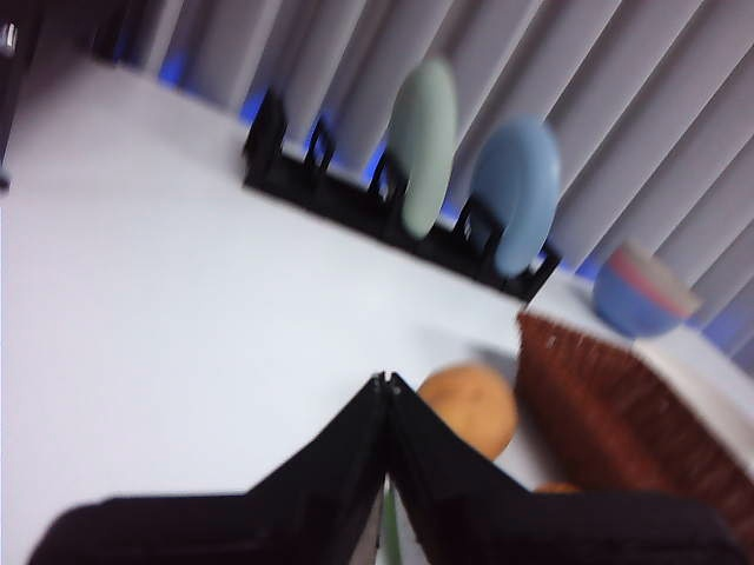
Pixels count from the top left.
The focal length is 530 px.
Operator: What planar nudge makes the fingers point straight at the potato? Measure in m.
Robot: 0.051 m right / 0.107 m down.
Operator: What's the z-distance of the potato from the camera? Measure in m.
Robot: About 0.315 m.
